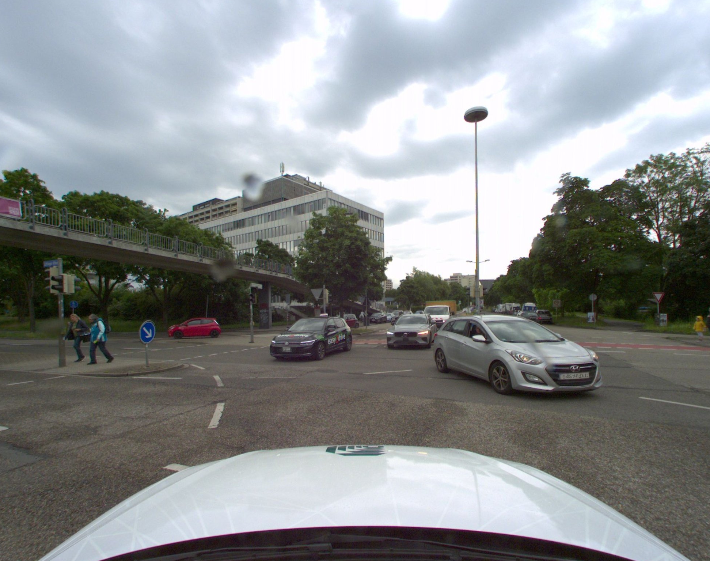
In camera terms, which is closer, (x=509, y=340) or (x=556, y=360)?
(x=556, y=360)

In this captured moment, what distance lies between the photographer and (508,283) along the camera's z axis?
2656 inches

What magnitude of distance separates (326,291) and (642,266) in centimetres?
2801

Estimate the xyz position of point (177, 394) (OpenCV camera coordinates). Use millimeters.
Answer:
(-3506, 2221, 6760)

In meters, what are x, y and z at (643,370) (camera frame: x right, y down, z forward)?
(7.30, 2.26, 8.94)

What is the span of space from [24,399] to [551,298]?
48.5 meters

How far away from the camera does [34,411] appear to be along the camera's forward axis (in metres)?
5.55

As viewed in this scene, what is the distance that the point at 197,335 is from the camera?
79.0 feet

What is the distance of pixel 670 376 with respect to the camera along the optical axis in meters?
8.04

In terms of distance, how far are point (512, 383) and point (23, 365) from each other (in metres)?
14.7

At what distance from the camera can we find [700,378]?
7.80 m

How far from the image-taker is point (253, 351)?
1500cm

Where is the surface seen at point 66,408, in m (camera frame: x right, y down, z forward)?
(-4.90, 2.14, 5.77)

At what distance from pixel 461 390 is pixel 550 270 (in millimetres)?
32107

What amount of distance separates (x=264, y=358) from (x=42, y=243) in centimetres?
1343

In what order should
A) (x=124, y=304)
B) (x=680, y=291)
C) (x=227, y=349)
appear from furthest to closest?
(x=124, y=304) → (x=680, y=291) → (x=227, y=349)

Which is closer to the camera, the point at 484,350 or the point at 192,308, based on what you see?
the point at 484,350

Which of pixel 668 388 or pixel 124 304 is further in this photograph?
pixel 124 304

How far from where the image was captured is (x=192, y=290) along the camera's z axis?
3863cm

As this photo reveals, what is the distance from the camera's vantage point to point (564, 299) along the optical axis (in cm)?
4358

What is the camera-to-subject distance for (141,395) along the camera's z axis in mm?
6610

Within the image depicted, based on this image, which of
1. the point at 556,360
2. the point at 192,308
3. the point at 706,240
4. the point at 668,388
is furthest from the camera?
the point at 192,308

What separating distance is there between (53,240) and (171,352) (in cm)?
851
